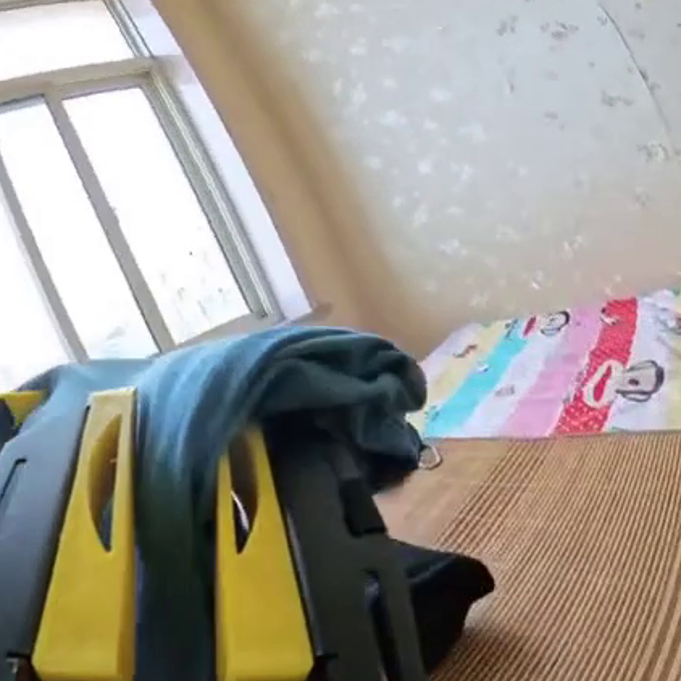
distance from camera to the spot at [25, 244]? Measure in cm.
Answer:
The camera is 137.1 centimeters from the spot at [25, 244].
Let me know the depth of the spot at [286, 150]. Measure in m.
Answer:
Estimated at 2.011 meters.
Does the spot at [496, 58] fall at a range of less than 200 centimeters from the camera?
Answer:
Yes
